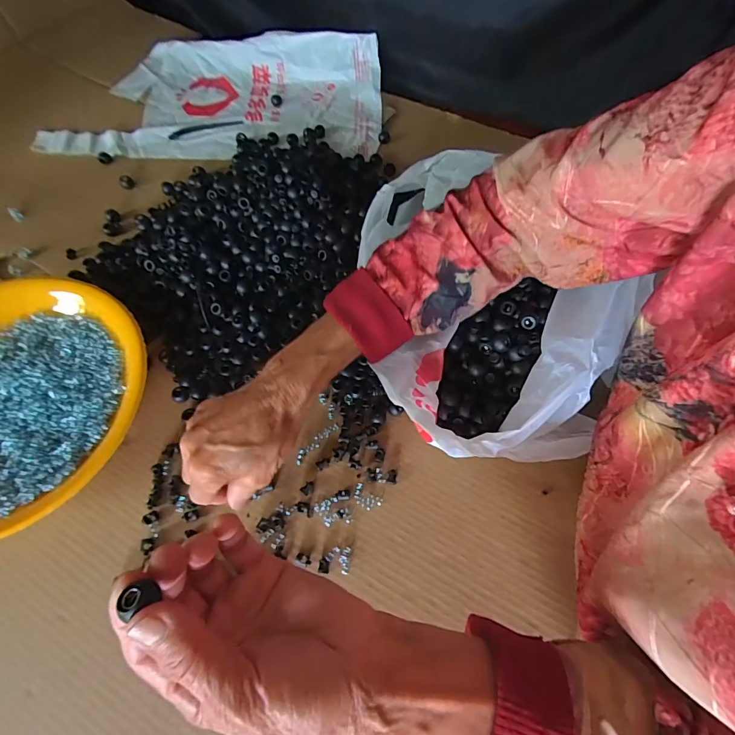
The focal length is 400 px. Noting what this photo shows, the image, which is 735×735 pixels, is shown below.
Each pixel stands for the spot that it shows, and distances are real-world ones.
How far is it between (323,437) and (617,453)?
0.234 meters

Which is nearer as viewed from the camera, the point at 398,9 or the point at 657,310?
the point at 657,310

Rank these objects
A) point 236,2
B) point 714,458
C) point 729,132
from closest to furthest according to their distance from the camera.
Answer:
point 729,132, point 714,458, point 236,2

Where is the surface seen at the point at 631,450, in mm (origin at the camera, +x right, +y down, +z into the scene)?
(182, 57, 277)

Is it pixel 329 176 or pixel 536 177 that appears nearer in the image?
pixel 536 177

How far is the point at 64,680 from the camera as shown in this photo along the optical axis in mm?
291

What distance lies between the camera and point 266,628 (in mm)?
201

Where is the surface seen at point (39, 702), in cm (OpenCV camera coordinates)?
(-23.1, 23.7, 28.4)

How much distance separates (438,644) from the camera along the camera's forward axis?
0.211m

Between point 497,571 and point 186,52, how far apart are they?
81.1cm

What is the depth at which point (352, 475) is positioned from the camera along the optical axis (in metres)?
0.357

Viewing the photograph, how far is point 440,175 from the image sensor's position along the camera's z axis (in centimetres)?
40.3

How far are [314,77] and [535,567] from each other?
695mm

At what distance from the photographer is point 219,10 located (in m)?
0.695

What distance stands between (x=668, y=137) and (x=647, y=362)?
14.9 cm

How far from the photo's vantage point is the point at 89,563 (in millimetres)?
327

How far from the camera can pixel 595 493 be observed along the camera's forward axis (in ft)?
1.011

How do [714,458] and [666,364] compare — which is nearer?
[714,458]

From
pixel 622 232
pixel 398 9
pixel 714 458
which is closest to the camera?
pixel 714 458

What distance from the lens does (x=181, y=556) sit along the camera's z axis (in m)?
0.177

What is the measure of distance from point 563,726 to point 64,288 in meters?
0.523

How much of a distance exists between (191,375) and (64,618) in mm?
213

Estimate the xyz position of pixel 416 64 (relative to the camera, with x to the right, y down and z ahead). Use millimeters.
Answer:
(71, -443, 588)
